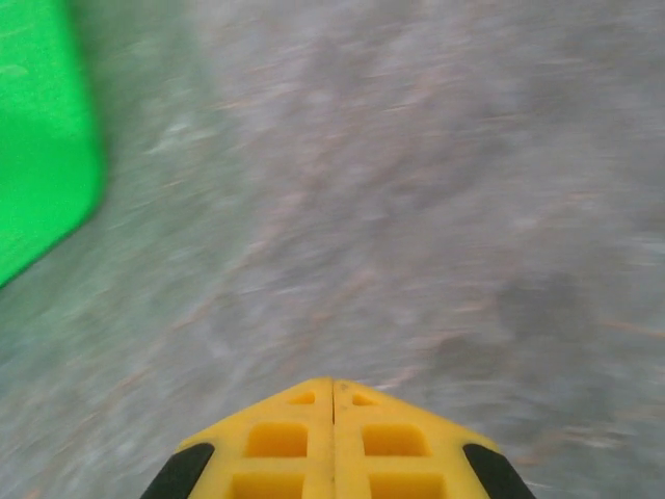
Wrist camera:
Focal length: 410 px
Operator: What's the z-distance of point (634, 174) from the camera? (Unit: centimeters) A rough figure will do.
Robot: 13
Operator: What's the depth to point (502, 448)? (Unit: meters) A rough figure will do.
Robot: 0.13
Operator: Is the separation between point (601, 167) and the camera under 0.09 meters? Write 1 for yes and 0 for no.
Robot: 0
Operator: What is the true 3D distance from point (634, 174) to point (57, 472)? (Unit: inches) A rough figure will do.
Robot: 12
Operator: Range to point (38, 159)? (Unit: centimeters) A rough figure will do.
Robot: 20
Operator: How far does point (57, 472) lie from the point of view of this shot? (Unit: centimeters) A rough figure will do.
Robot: 23
